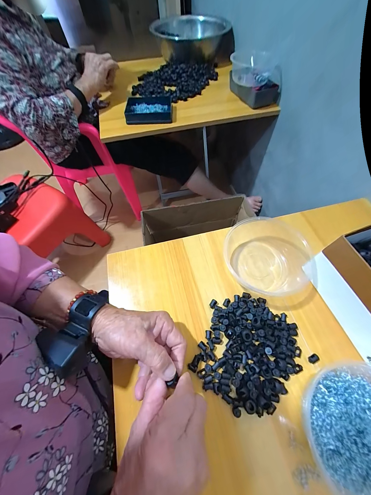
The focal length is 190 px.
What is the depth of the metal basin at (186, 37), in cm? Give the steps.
Opposite edges: (149, 31), (234, 37)
True size ~ 36.2 cm
Size in the image = sqrt((234 - 149)**2 + (37 - 31)**2) = 85 px
Depth = focal length * true size / size in the image = 190 * 36.2 / 85 = 80.9 cm
